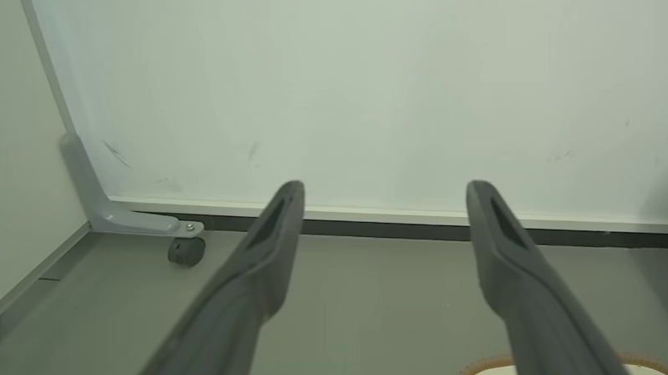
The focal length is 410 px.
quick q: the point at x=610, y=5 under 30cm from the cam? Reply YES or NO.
NO.

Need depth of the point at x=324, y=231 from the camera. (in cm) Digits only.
83.0

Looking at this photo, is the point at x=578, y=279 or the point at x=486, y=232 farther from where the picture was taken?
point at x=578, y=279

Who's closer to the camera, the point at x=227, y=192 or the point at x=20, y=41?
point at x=20, y=41

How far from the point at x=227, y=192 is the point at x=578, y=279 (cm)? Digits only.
68.2

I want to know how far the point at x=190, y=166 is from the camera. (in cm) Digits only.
78.9

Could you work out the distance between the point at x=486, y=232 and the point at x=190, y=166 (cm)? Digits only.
75.8

